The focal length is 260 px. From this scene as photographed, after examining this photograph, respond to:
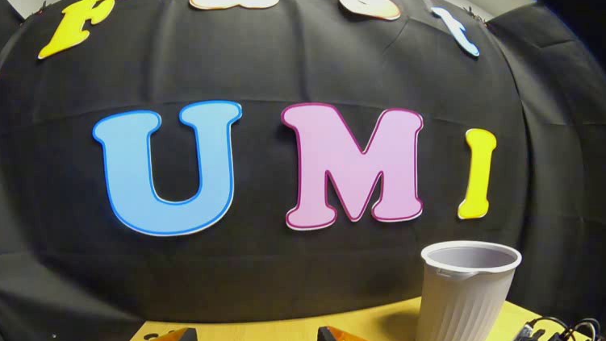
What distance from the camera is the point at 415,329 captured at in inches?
19.19

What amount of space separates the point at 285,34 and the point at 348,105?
8.82 inches

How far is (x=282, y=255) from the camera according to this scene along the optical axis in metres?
0.506

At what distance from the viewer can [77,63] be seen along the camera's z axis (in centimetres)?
40.7

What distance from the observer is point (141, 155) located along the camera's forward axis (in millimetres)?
423

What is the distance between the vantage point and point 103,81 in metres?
0.417

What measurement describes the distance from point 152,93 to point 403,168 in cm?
55.4

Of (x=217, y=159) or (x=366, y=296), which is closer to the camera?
(x=217, y=159)

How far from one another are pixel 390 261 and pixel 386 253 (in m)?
0.033

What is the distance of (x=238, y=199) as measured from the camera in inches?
18.46

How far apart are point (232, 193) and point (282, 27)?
429 mm

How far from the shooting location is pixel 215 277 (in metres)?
0.483

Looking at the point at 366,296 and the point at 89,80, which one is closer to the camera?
the point at 89,80

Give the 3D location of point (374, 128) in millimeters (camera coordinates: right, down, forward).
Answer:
(151, -104, 529)

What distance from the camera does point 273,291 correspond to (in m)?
0.518

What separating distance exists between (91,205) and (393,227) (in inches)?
26.59

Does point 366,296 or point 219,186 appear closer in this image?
point 219,186

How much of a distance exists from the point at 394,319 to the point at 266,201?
496 millimetres

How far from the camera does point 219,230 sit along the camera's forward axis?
18.32 inches

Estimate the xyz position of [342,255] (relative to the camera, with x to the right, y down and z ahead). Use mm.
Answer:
(94, 209, 544)

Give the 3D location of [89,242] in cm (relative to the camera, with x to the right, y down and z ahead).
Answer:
(-45.3, 15.7, 39.3)
